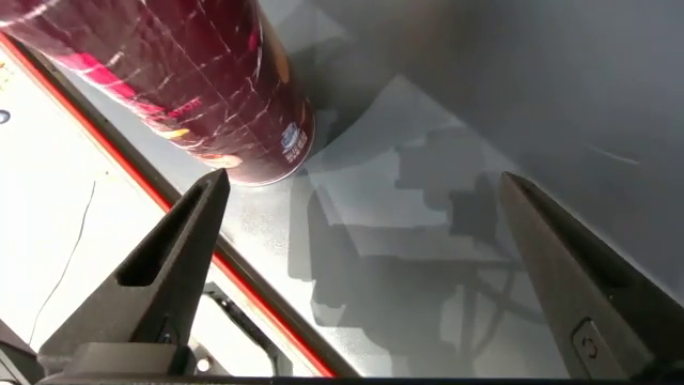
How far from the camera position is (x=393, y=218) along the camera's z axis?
206 mm

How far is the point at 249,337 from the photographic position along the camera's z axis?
20.5 centimetres

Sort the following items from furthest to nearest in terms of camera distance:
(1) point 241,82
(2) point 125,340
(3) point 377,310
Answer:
(3) point 377,310
(1) point 241,82
(2) point 125,340

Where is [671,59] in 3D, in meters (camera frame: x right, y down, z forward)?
(0.221, -0.088, 0.228)

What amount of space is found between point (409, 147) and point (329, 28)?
0.096 m

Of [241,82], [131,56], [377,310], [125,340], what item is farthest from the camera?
[377,310]

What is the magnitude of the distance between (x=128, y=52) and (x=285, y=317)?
154 millimetres

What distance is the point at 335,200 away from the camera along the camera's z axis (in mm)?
208

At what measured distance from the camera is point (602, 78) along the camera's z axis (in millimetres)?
224

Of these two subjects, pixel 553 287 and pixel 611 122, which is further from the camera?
pixel 611 122

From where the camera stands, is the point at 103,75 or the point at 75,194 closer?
the point at 103,75

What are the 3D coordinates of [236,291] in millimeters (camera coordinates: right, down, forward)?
(-58, 57, 199)

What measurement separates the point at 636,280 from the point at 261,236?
17.0 cm

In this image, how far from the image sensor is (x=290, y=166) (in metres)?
0.197

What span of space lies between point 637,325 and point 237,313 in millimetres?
188

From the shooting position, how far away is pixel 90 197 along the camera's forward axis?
23.0 cm

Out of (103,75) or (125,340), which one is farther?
(103,75)

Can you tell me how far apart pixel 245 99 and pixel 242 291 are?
0.385ft

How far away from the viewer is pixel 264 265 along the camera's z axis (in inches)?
7.91

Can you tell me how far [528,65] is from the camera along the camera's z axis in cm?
22.5

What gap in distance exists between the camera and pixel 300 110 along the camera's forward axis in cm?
17.6

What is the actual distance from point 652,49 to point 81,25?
0.312 meters

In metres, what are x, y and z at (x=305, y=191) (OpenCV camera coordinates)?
(-0.020, 0.000, 0.209)
